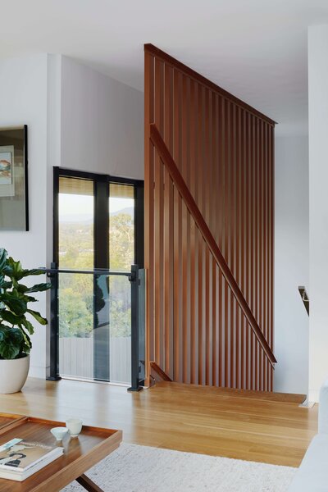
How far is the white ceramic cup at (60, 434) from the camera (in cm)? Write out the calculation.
Edge pixels: (50, 431), (68, 431)
True span ≈ 7.8 cm
Span in pixels = 68 − 50 = 18 px
Focal length ≈ 610 px
Depth = focal length × true span ÷ span in pixels = 610 × 7.8 ÷ 18 = 264.3 cm
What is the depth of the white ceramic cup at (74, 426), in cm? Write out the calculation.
Edge pixels: (73, 418), (73, 437)
True span ≈ 8.2 cm
Span in pixels = 437 − 418 = 19 px
Depth = focal length × true span ÷ span in pixels = 610 × 8.2 ÷ 19 = 263.3 cm
